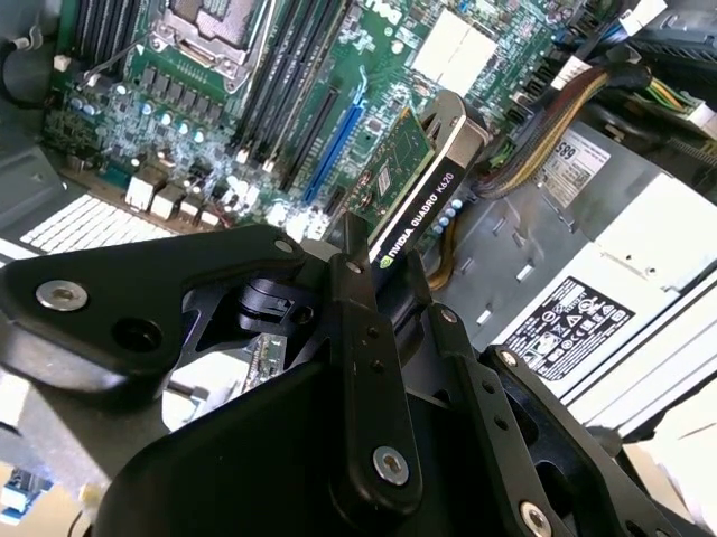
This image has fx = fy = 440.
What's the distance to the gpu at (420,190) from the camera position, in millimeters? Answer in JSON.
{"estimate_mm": 132}

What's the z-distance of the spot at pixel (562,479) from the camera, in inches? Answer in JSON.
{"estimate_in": 3.6}

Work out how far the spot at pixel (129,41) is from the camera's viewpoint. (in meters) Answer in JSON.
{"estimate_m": 0.310}

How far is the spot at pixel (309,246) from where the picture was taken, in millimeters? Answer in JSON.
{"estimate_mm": 133}

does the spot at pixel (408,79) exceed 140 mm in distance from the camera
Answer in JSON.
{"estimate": true}

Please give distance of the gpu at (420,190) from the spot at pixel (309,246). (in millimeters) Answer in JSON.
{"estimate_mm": 37}

